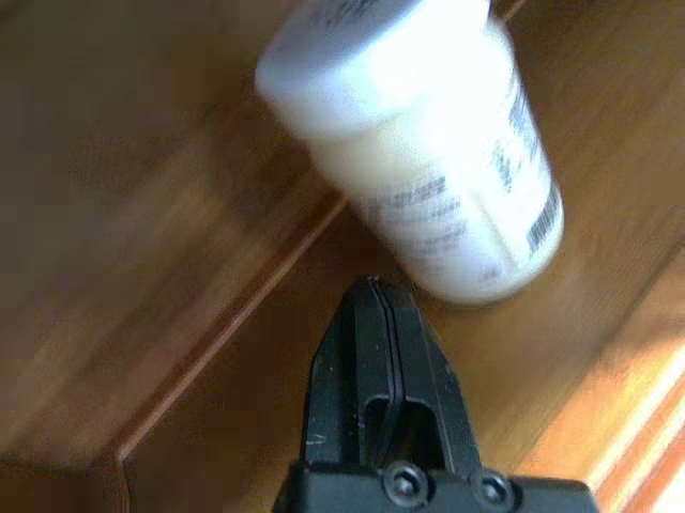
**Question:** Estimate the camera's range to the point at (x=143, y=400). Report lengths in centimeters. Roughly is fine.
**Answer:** 20 cm

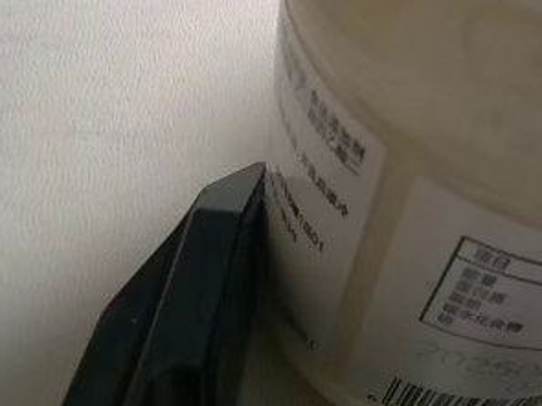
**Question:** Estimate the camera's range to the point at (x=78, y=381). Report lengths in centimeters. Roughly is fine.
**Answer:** 7 cm

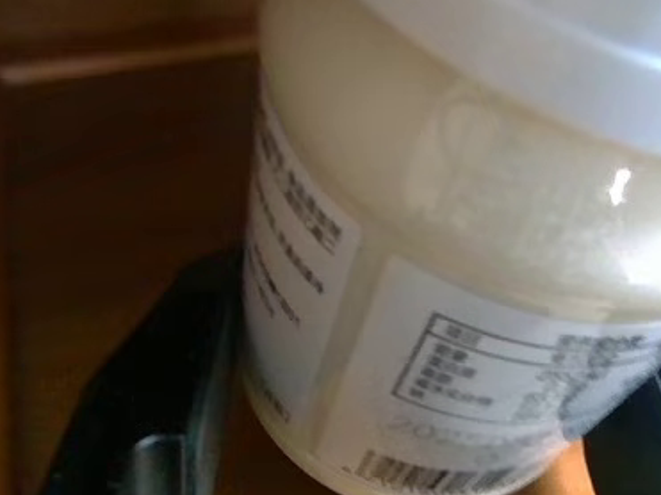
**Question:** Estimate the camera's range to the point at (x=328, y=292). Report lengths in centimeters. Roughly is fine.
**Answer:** 7 cm

